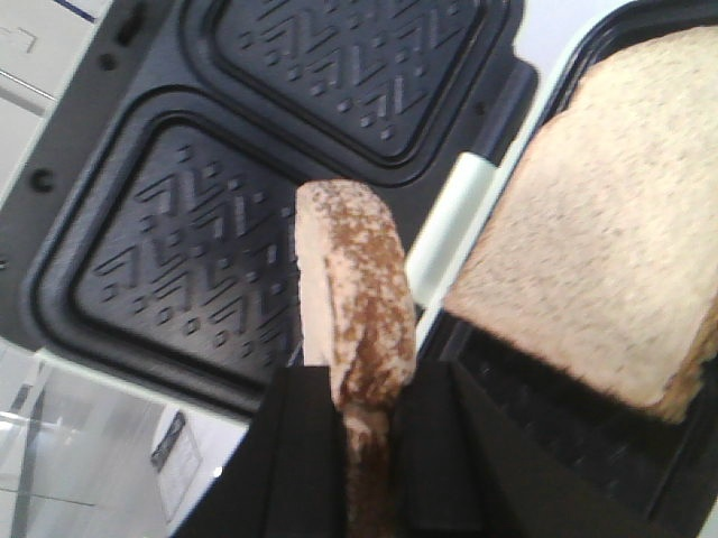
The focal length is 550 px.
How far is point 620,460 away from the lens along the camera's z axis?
17.1 centimetres

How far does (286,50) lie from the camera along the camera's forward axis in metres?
0.244

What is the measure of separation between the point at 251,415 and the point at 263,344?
0.033m

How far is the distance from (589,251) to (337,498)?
142 millimetres

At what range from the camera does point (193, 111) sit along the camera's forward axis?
233 millimetres

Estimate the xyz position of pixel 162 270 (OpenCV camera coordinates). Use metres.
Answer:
(-0.085, 0.006, 0.242)

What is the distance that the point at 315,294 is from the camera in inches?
5.00

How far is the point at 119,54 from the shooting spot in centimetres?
21.8

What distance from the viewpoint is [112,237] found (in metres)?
0.233

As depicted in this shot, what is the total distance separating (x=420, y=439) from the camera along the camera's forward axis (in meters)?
0.097

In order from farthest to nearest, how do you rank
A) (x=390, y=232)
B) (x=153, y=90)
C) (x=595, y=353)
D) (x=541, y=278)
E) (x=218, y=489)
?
(x=153, y=90) > (x=541, y=278) > (x=595, y=353) > (x=390, y=232) > (x=218, y=489)

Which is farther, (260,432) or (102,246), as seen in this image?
(102,246)

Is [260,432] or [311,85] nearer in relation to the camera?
[260,432]

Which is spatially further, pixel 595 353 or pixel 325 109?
pixel 325 109

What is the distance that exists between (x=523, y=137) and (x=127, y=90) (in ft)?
0.589

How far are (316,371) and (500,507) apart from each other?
0.154 ft

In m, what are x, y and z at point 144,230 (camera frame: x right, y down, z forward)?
(-0.090, -0.011, 0.237)

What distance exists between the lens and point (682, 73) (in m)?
0.199

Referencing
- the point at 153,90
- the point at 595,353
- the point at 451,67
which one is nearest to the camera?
the point at 595,353

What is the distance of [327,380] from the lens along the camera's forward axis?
0.366 ft

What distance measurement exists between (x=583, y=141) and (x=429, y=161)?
0.076m

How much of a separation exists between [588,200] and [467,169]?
3.15 inches

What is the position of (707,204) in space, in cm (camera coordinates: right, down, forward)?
(10.6, -1.6, 16.7)
